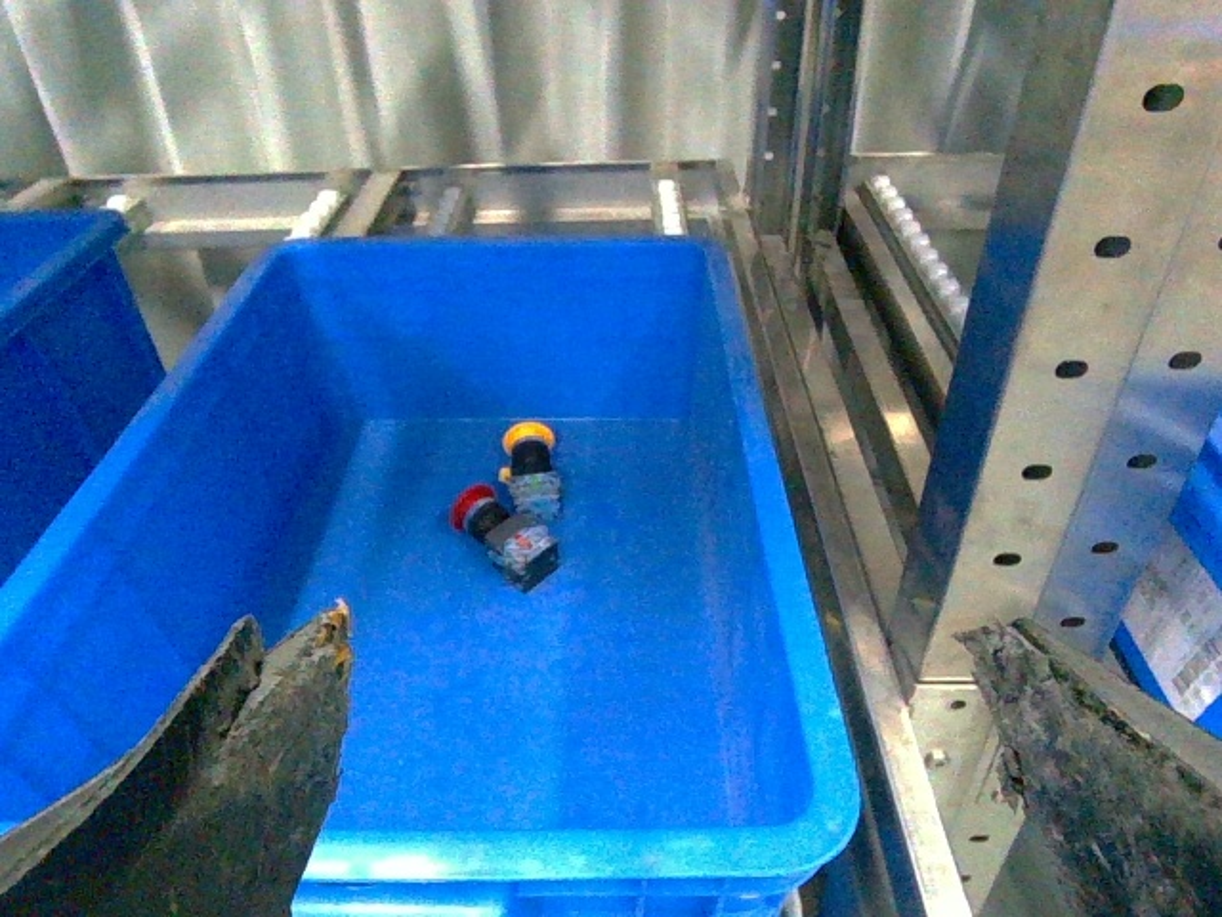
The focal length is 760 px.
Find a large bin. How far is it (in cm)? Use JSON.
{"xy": [613, 740], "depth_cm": 43.7}
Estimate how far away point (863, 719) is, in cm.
43.0
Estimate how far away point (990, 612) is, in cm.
37.7
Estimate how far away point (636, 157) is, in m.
1.05
